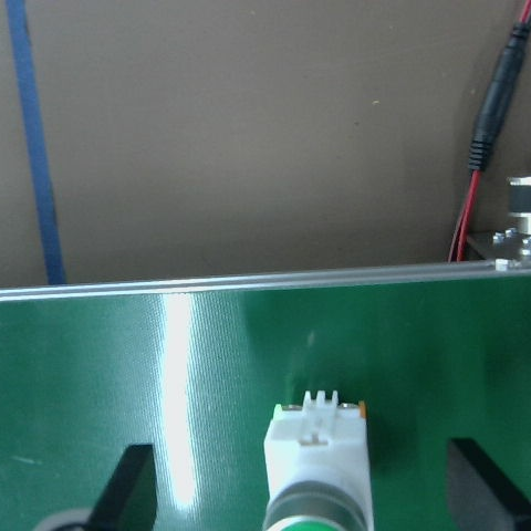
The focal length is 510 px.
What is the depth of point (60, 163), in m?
0.26
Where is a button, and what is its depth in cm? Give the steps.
Location: (316, 465)
Endpoints: (266, 460), (368, 460)
Size in pixels = 368 - 266 = 102 px
True size ≈ 3.2 cm
Depth = focal length × true size / size in pixels = 510 × 3.2 / 102 = 16.0 cm
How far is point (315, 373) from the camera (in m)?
0.18
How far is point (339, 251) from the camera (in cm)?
24.0
